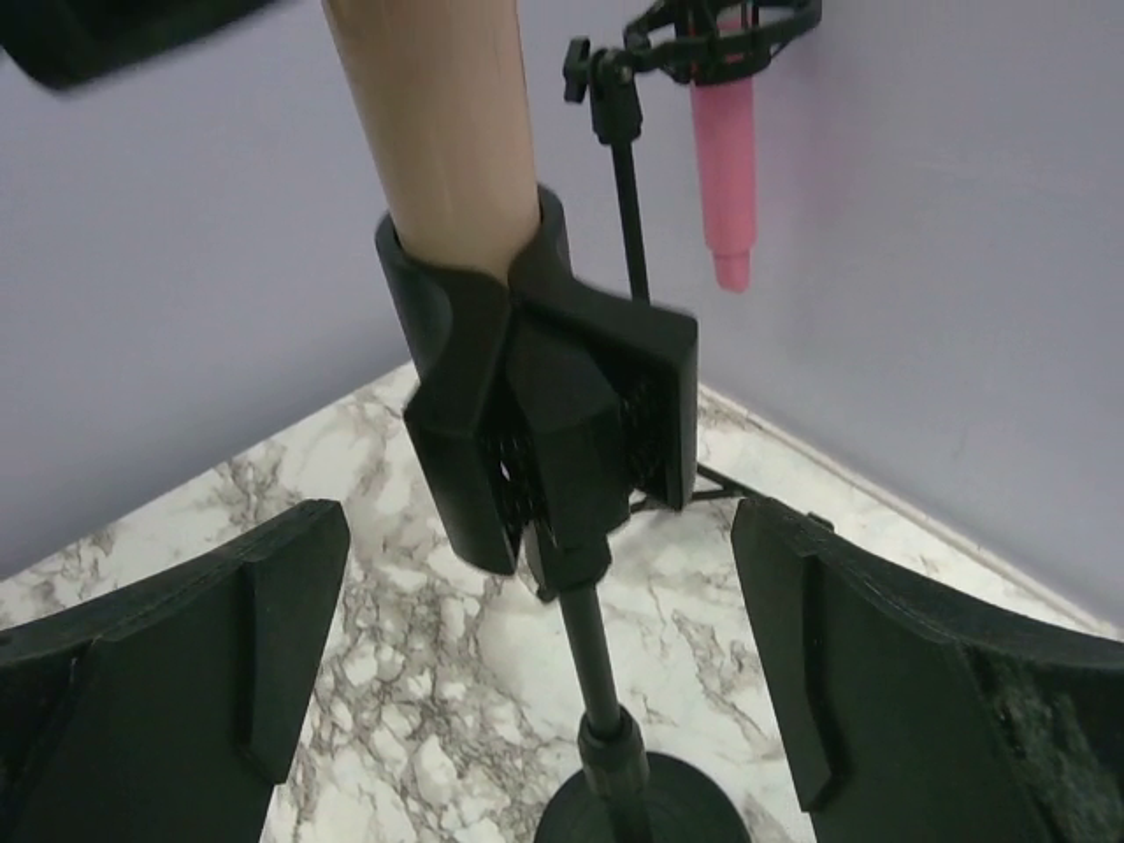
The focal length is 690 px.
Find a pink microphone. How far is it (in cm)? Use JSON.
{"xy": [724, 144], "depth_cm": 37.8}
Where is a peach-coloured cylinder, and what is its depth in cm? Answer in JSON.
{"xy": [431, 65], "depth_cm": 11.2}
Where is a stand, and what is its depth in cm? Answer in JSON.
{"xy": [552, 404], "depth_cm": 11.4}
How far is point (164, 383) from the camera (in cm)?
61.9
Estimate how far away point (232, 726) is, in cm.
9.9
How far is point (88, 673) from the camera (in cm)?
6.9
